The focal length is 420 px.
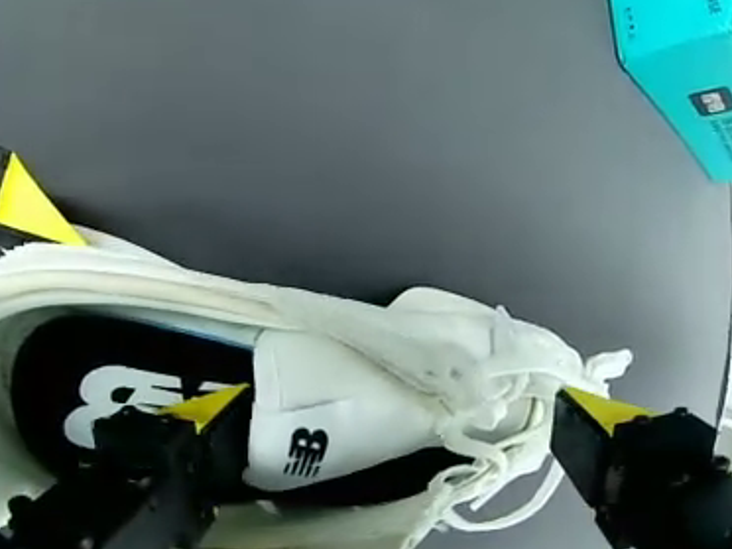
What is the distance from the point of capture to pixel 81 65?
130 mm

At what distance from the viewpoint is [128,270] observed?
9.3 centimetres

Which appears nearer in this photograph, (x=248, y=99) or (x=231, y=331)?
(x=231, y=331)

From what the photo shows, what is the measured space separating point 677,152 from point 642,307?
9.79 inches

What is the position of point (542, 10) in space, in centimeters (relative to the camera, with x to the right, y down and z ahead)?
(14.4, -22.1, 27.3)

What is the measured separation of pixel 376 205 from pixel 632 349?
1.014 feet

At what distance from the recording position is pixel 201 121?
159 millimetres

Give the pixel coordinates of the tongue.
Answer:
[321, 429]

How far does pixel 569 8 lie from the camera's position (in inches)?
11.64

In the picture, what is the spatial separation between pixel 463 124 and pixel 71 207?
21.0 cm

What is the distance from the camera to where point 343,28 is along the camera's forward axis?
0.189m

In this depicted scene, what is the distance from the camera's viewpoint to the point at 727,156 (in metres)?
0.421

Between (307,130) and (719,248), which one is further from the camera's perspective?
(719,248)

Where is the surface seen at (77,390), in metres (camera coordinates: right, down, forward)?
(-0.089, 0.037, 0.101)

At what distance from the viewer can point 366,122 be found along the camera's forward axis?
0.648 ft

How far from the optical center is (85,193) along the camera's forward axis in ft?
0.450

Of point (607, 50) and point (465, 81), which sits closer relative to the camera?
point (465, 81)

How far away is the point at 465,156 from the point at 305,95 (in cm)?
10.0
